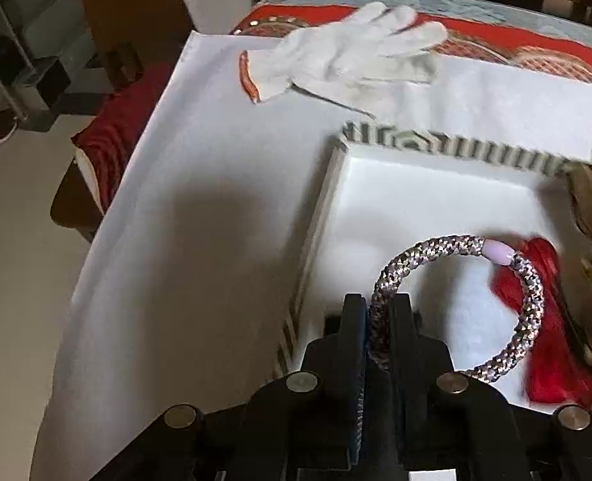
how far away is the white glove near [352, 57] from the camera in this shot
Around 12.2 in
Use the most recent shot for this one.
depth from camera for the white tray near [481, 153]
Around 8.9 in
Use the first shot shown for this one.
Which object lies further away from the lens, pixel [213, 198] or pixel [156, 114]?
Pixel [156, 114]
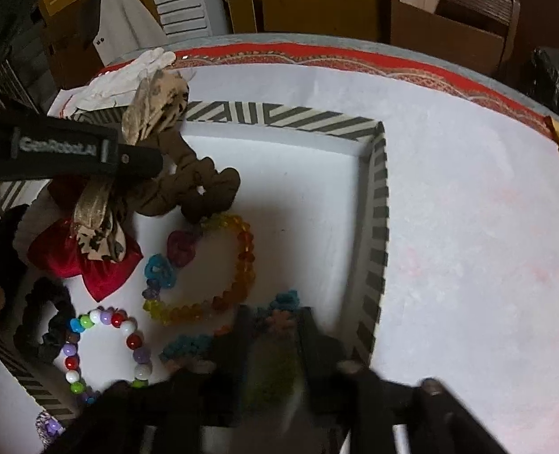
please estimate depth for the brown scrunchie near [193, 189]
Around 6.2 in
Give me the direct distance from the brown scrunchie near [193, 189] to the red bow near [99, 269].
Around 3.1 in
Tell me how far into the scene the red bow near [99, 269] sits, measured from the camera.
Around 5.6 in
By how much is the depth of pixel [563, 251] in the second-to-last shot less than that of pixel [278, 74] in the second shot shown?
2.3 in
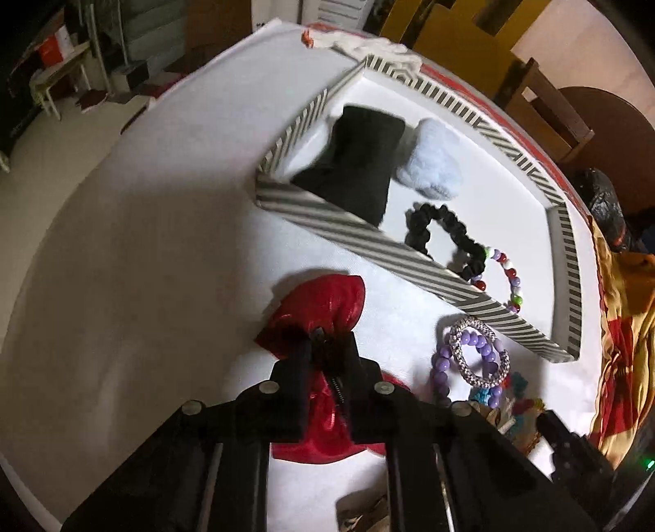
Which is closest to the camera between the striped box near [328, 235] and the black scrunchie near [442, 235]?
The striped box
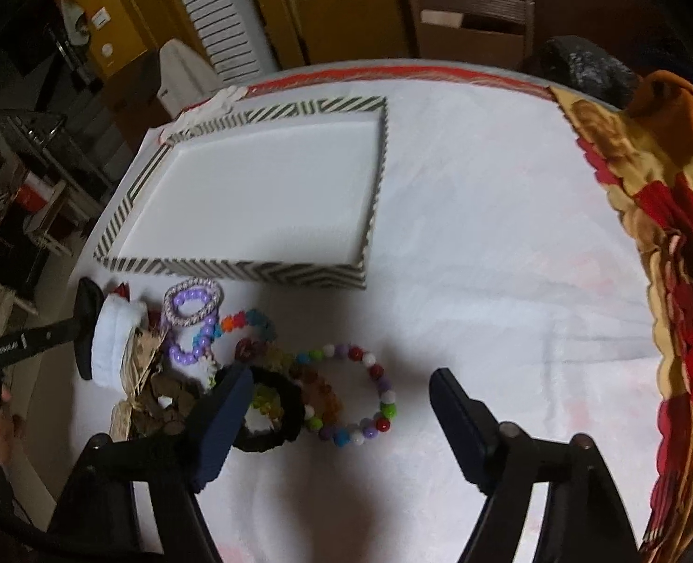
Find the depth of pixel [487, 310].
Around 7.3 in
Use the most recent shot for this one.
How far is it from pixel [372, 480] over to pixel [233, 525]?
Around 4.3 in
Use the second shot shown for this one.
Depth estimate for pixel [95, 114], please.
Around 8.4 in
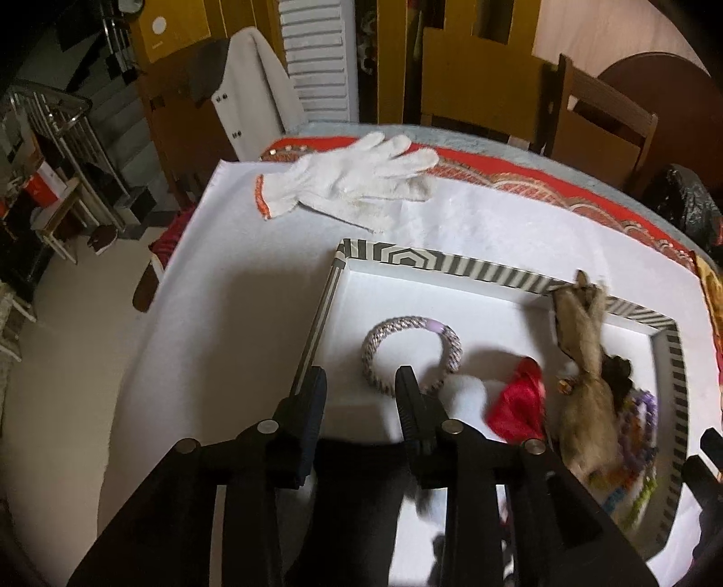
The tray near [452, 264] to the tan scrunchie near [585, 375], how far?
Around 4.5 in
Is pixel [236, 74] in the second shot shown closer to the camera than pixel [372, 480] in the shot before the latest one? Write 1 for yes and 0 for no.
0
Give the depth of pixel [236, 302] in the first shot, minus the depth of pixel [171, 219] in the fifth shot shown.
-45.0 in
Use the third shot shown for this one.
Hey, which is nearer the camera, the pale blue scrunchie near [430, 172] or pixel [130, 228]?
Pixel [130, 228]
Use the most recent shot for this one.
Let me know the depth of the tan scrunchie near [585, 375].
Around 4.9 in
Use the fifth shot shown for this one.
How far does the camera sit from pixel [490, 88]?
Around 19.8 in
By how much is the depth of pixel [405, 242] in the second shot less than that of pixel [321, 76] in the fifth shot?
18.1 in
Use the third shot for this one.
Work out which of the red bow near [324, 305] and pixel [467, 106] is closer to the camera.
The red bow near [324, 305]
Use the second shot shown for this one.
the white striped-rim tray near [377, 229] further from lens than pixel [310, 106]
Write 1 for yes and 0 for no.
0
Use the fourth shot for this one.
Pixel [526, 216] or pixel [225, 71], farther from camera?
Pixel [225, 71]
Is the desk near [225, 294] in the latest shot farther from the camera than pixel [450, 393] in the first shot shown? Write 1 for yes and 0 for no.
1
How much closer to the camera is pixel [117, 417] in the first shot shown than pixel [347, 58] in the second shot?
2.9 in
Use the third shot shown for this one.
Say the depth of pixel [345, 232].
Around 5.4 in
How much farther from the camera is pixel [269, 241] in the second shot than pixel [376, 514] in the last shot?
2.4 in
